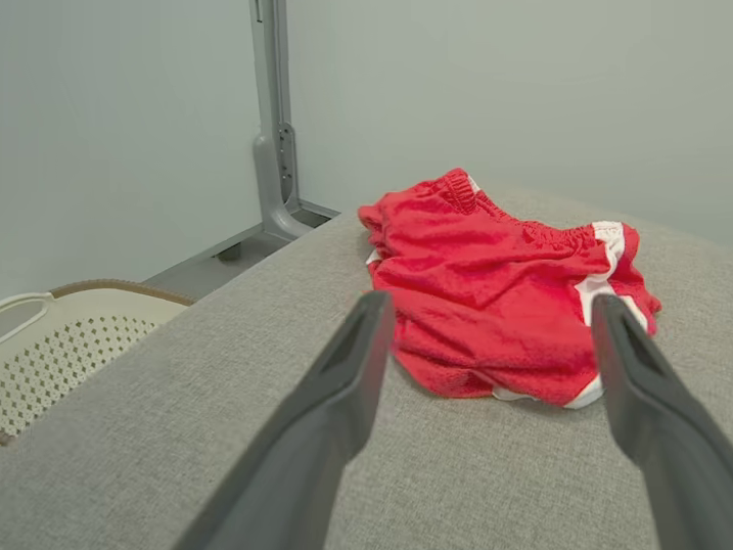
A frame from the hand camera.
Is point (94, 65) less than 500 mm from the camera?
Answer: No
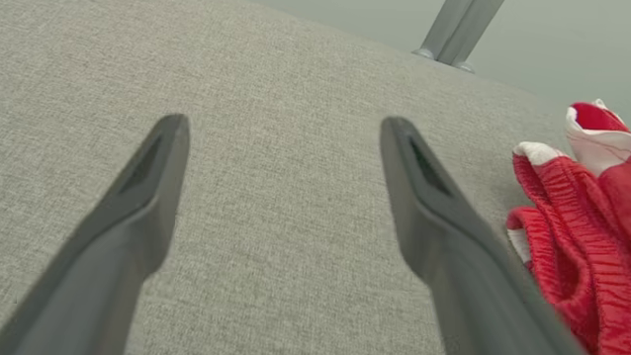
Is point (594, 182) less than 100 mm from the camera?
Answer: No
